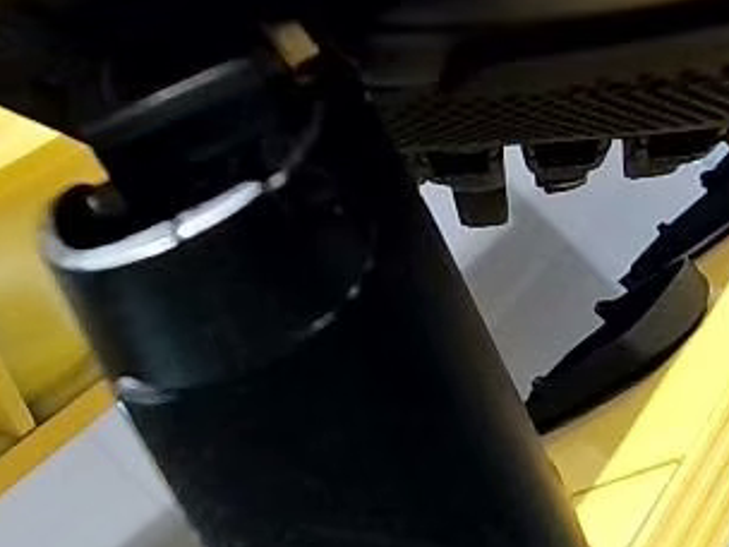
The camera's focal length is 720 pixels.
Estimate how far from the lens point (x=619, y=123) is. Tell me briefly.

From the viewpoint of this photo, point (x=619, y=123) is 74mm away.

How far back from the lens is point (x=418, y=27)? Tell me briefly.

In camera coordinates, point (x=418, y=27) has a depth of 59mm.

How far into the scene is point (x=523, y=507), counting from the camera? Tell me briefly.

Point (x=523, y=507) appears at a camera distance of 67mm.

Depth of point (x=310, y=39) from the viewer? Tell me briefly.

Point (x=310, y=39) lies at roughly 61mm from the camera.

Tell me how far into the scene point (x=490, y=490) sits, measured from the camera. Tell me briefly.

Looking through the camera, point (x=490, y=490) is about 64mm away.

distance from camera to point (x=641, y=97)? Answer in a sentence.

The distance between the camera and point (x=641, y=97) comes out to 69mm.

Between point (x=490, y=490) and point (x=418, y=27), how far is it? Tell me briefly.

The real-world distance between point (x=418, y=27) and point (x=490, y=490) is approximately 40mm.

